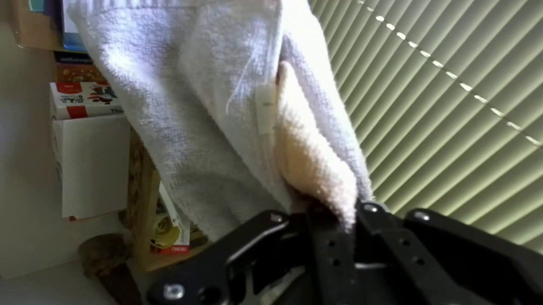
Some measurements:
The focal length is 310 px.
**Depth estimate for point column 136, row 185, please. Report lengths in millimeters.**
483

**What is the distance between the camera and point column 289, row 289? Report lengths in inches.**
3.5

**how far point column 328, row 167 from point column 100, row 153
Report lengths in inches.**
16.4

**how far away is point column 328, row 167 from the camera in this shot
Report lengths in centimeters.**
12.5

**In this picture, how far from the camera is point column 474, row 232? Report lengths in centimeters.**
10.9

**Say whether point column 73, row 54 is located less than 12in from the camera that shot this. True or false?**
False.

